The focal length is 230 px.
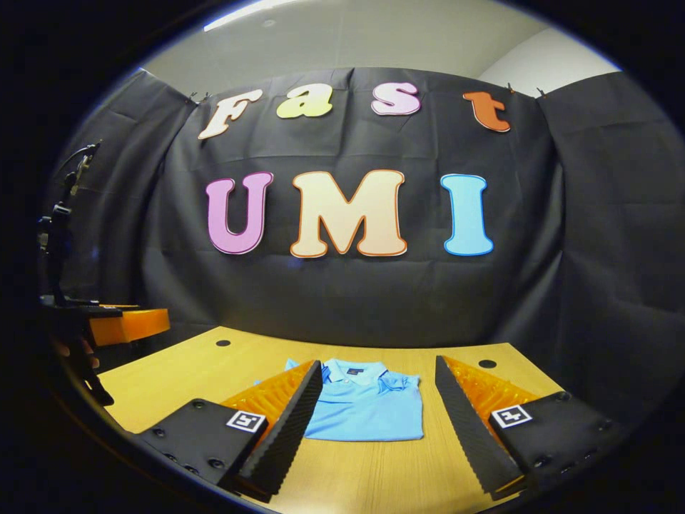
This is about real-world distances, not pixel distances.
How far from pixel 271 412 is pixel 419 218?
67.7 centimetres

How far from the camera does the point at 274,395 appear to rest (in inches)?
3.67

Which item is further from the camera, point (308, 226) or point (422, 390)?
point (308, 226)

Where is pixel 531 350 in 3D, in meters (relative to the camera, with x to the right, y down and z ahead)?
(0.733, 0.431, 0.601)

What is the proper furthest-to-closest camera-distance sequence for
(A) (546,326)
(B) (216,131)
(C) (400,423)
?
(B) (216,131), (A) (546,326), (C) (400,423)

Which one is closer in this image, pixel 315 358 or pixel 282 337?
pixel 315 358

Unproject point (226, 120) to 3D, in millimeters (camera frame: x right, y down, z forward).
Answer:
(-540, -665, 725)

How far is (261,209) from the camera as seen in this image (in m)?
0.71

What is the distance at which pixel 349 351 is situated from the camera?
647 millimetres

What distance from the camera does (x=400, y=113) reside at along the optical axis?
70.0cm

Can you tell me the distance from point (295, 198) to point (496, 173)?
0.71m

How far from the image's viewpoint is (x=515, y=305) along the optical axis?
624 millimetres

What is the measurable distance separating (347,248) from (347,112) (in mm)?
593

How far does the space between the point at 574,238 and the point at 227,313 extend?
136.8cm

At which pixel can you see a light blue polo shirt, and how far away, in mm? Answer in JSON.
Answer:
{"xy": [366, 408], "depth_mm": 365}

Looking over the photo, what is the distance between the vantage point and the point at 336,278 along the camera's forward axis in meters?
0.69

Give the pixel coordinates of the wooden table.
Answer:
(179, 378)

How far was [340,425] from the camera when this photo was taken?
0.32m

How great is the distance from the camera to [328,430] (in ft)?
0.99
